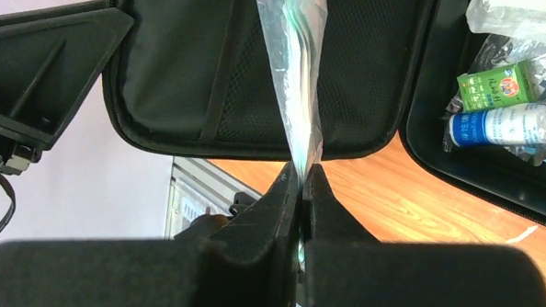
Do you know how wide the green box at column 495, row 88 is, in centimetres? 3.4
